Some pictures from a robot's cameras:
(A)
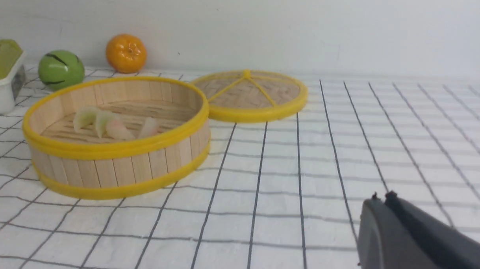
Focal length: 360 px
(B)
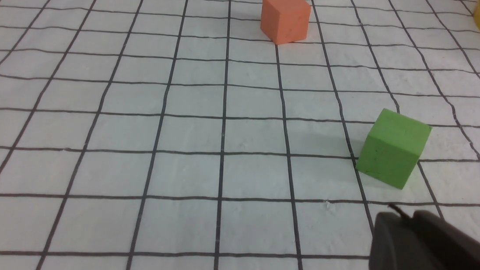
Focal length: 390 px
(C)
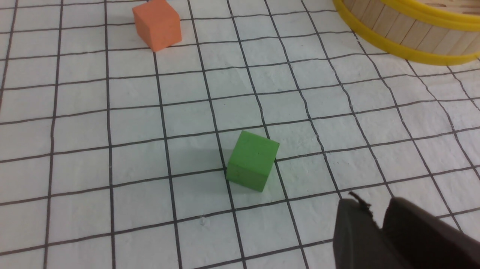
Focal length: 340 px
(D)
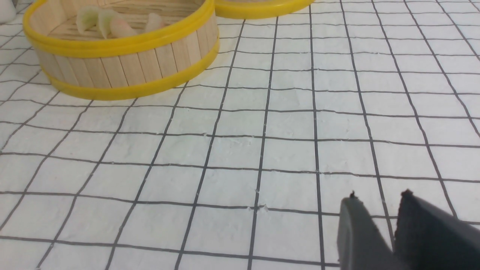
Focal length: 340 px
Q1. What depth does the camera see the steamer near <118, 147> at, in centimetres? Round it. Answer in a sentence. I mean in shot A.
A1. Judging by eye, the steamer near <118, 147> is 37cm from the camera.

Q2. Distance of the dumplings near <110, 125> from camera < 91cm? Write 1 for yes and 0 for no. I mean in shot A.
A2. 1

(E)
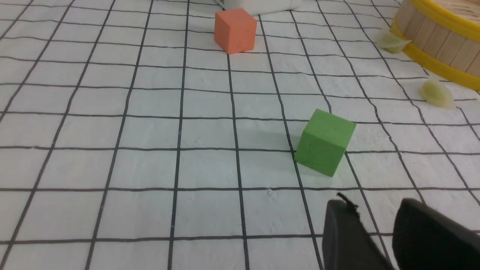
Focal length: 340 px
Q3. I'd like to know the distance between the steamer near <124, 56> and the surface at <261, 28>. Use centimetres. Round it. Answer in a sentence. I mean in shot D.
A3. A straight line from the steamer near <124, 56> to the surface at <261, 28> would be 22cm long.

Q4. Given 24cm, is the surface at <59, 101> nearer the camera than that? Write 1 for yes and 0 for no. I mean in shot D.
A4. 0

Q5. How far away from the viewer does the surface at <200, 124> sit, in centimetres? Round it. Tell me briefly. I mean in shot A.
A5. Measured from the camera, the surface at <200, 124> is 43cm away.

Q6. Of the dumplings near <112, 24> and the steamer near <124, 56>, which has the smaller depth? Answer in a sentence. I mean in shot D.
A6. In the depth comparison of the dumplings near <112, 24> and the steamer near <124, 56>, the closer one is the steamer.

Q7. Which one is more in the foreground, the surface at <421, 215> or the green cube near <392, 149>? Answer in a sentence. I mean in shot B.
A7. Comparing how far the surface at <421, 215> and the green cube near <392, 149> are from the camera, the nearer is the surface at <421, 215>.

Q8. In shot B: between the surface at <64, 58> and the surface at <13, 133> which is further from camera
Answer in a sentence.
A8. Ranking the surface at <64, 58> and the surface at <13, 133> by depth, the farther comes out as the surface at <64, 58>.

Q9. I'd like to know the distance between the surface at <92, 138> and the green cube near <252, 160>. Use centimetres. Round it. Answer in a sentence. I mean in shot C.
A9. distance from the surface at <92, 138> to the green cube near <252, 160> is roughly 15cm

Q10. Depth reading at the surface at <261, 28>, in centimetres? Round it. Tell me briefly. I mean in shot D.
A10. The camera is separated from the surface at <261, 28> by 49cm.

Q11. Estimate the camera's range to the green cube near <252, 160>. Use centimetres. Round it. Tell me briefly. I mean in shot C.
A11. The camera depth at the green cube near <252, 160> is 27cm.

